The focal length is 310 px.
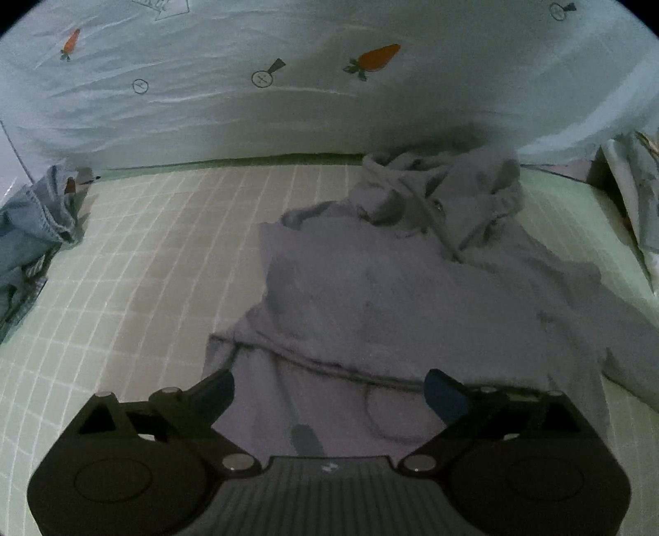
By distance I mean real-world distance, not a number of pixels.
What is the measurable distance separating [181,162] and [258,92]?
0.199 m

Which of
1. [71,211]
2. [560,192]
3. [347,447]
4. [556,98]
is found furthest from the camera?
[560,192]

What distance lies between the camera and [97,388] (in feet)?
0.717

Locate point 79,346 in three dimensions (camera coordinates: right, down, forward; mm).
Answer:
(-266, 50, 246)

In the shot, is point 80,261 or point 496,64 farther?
point 80,261

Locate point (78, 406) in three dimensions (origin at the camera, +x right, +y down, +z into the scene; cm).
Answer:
(-23.5, 10.1, 20.5)

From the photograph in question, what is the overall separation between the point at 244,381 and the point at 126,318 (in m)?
0.157

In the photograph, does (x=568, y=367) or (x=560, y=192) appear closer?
(x=568, y=367)

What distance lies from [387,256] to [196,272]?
19.6cm

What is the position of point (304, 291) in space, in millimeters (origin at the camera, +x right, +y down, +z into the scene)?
(-21, -7, 259)

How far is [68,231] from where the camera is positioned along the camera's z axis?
1.077ft

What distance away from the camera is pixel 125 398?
215mm

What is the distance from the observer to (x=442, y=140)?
381 millimetres

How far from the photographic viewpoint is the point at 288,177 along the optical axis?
15.99 inches

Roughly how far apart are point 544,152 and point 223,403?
60.5 cm

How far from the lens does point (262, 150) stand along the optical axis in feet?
1.357

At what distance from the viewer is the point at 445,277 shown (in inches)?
10.61

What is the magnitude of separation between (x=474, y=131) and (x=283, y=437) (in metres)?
0.450

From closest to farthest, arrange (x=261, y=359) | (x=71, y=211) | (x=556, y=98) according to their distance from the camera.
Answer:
(x=261, y=359) < (x=556, y=98) < (x=71, y=211)

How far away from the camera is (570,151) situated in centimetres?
39.7

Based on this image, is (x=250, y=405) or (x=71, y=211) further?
(x=71, y=211)

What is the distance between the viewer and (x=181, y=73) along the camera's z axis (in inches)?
11.21

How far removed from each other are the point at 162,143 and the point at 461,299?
0.480 m
